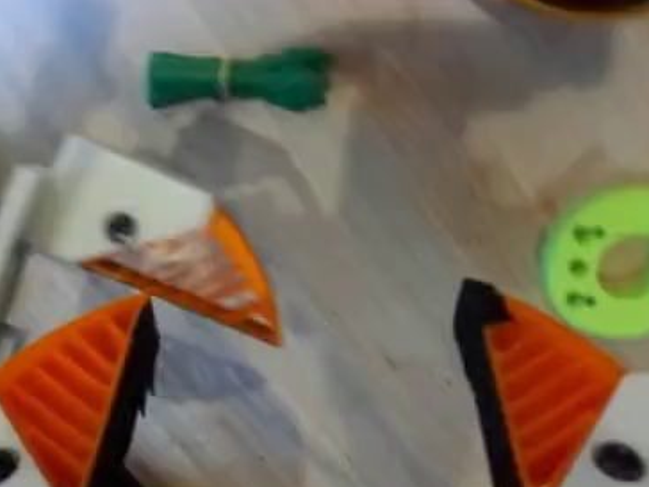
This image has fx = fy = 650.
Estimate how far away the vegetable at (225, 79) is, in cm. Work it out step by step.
Actual size ~ 9.7 cm
Edge pixels: (147, 79), (328, 79)
Size in the image = 328 - 147 = 181 px
Depth = focal length * actual size / size in the image = 650 * 9.7 / 181 = 34.8 cm
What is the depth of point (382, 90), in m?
0.363
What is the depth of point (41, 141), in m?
0.389
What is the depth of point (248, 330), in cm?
24.2
